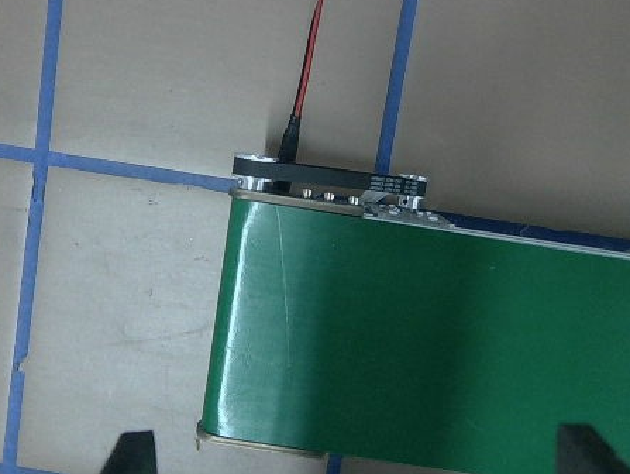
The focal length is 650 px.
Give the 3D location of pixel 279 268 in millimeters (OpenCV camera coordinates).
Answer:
(-21, 19, 395)

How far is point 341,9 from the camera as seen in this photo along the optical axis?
440mm

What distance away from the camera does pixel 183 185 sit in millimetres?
459

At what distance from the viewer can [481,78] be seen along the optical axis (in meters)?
0.448

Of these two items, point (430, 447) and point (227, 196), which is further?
point (227, 196)

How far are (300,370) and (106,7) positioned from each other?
27.6cm

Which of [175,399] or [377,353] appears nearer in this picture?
[377,353]

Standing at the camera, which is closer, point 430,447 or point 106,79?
point 430,447

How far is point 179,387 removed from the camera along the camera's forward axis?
0.483m

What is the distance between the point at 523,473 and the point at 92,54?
0.394m

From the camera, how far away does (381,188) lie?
1.350 feet

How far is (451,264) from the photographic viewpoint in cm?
39.6

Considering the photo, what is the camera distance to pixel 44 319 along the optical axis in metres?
0.475

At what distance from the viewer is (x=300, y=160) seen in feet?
1.495

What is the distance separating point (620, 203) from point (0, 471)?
49.4 cm

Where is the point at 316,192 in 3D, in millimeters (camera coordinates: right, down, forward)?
(1, -28, 408)

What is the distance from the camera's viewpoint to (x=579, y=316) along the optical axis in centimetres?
40.2

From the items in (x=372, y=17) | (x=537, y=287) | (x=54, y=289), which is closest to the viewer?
(x=537, y=287)

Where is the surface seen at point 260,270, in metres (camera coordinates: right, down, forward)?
(-0.033, 0.020, 0.395)

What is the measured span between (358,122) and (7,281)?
0.909 ft

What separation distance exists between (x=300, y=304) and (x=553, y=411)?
16.9 cm

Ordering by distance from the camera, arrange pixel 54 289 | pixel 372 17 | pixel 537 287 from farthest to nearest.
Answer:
pixel 54 289, pixel 372 17, pixel 537 287

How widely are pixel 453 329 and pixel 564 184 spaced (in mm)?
142
